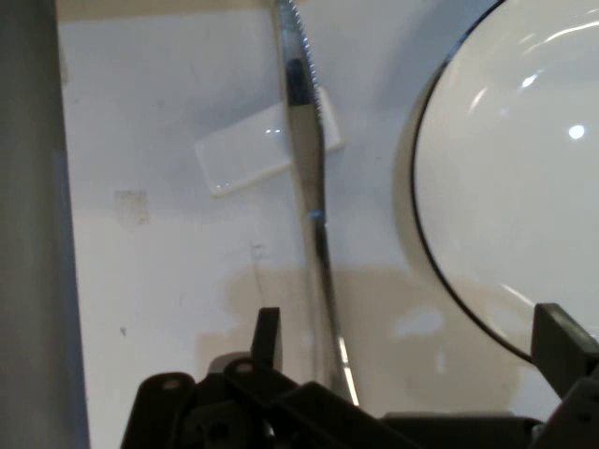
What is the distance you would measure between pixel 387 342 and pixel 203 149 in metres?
0.138

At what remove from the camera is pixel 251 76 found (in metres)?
0.298

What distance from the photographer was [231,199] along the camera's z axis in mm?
303

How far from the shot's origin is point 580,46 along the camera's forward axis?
0.857ft

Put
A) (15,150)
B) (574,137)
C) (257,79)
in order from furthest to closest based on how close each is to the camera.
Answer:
(15,150)
(257,79)
(574,137)

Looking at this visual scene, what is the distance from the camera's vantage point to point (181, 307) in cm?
31.2

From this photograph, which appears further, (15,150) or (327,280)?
(15,150)

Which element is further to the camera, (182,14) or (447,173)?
(182,14)

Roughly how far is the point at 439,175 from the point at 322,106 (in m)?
0.067

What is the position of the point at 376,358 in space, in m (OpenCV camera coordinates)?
(0.039, 0.070, 0.292)

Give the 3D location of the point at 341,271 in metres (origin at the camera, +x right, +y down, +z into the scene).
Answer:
(0.021, 0.025, 0.294)

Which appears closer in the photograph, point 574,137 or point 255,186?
point 574,137

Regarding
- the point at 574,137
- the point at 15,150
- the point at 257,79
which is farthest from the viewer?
the point at 15,150

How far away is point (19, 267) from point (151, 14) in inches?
7.74

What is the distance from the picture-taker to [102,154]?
12.46 inches

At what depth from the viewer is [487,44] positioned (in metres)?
0.254

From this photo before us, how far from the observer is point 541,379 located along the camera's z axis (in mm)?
277

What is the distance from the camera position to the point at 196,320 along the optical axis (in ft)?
1.020

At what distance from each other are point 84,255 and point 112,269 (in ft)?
0.061

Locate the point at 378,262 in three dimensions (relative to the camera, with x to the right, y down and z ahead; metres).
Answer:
(0.040, 0.020, 0.290)

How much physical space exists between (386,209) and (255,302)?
8.5 cm

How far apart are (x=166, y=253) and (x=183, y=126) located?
70 millimetres

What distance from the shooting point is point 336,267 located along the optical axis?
0.964ft
